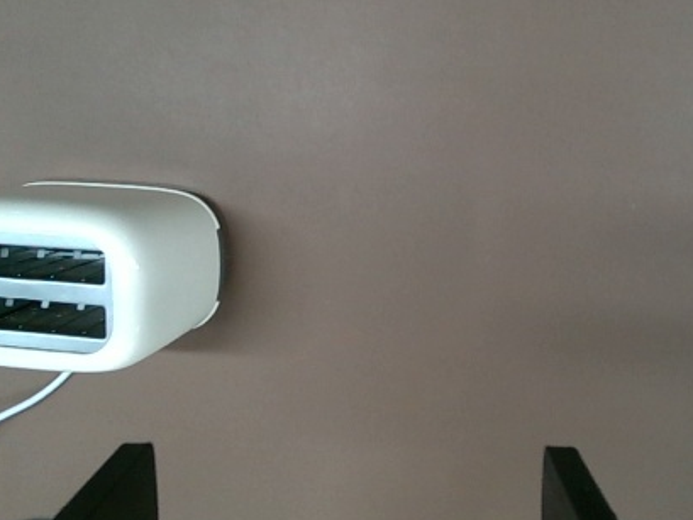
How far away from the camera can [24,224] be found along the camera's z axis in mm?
495

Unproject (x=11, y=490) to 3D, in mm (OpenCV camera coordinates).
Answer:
(-359, 247, 734)

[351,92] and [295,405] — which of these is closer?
[351,92]

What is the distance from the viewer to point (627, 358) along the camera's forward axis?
23.17 inches

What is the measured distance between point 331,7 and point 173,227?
23.8 cm

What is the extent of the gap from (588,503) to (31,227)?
469 millimetres

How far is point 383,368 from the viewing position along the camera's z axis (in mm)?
633

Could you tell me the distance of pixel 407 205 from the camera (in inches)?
23.61

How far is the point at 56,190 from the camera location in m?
0.609

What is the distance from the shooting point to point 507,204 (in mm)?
583

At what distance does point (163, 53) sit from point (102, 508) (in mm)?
556

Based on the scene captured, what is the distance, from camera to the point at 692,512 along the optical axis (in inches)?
23.75

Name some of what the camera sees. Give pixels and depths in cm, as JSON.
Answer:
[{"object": "cream toaster", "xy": [49, 278], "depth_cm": 53.3}]

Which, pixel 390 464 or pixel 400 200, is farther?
pixel 390 464

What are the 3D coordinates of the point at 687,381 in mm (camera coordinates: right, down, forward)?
(312, 112, 582)

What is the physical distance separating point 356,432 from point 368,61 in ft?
1.159

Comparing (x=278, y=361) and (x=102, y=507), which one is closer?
(x=102, y=507)

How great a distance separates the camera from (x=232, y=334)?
0.654 m
